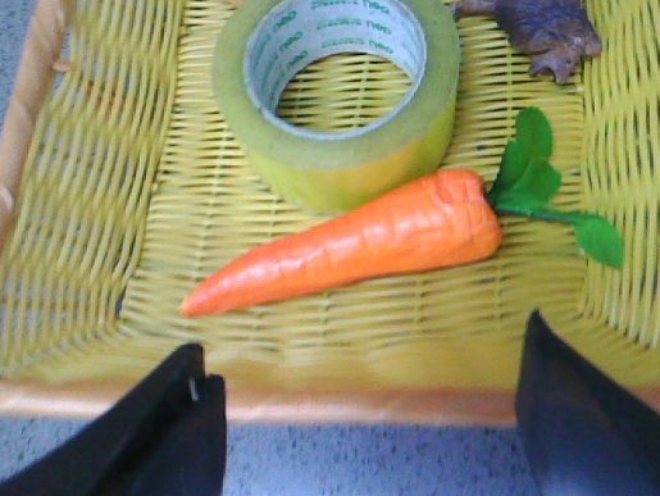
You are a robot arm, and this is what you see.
Please determine how far apart point (55, 429) and point (42, 195) are.
Options: 0.237 metres | 0.109 metres | 0.514 metres | 1.115 metres
0.109 metres
Work out how much farther point (632, 83) lies from the camera than point (568, 459) does.
Options: 0.362 metres | 0.184 metres
0.184 metres
For this image, determine the depth of point (227, 362).
Options: 0.383 metres | 0.261 metres
0.261 metres
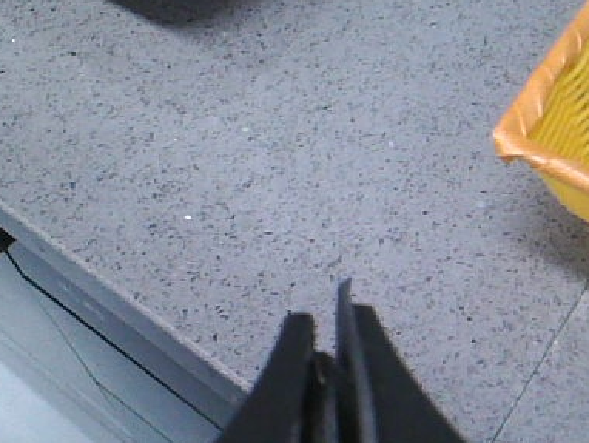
Please determine how far apart point (159, 201) and point (161, 37) are.
Options: 0.083 metres | 0.123 metres
0.123 metres
Work out how much farther point (477, 50) lies from the camera than point (215, 395) does.
Options: 0.037 metres | 0.017 metres | 0.172 metres | 0.080 metres
0.080 metres
For this image, determine the depth of point (96, 193).
Options: 0.172 metres | 0.261 metres | 0.114 metres | 0.395 metres
0.395 metres
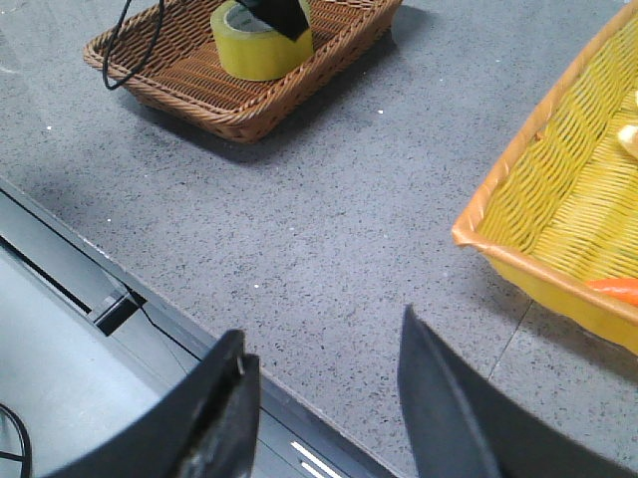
Please determine how far apart point (462, 235) and point (203, 152) are.
Options: 0.983 metres | 0.442 metres | 0.296 metres | 0.659 metres
0.296 metres
Work out how much farther point (195, 38) lies from the camera than point (302, 74) does.
Options: 0.079 metres | 0.152 metres
0.152 metres
For this image, determine the depth of point (480, 365).
Options: 0.705 metres | 0.326 metres
0.326 metres
